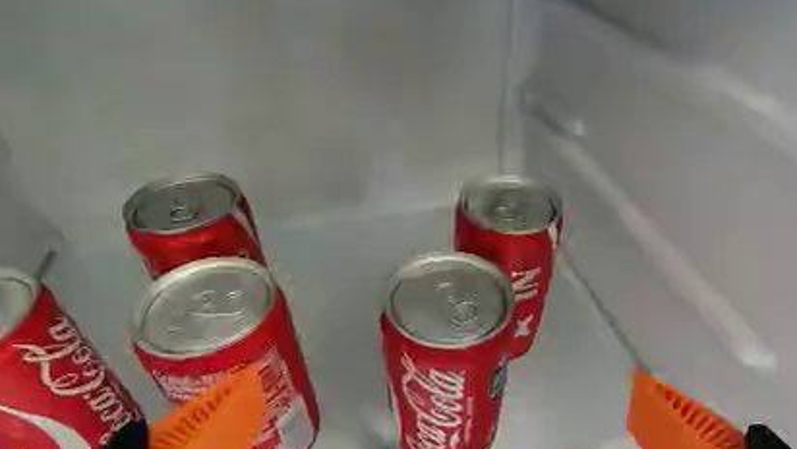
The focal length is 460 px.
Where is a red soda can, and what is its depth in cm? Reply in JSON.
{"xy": [447, 312], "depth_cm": 18.0}
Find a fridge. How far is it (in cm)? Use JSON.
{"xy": [749, 22], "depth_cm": 17.7}
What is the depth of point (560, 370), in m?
0.289
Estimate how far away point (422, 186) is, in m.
0.415
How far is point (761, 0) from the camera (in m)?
0.171
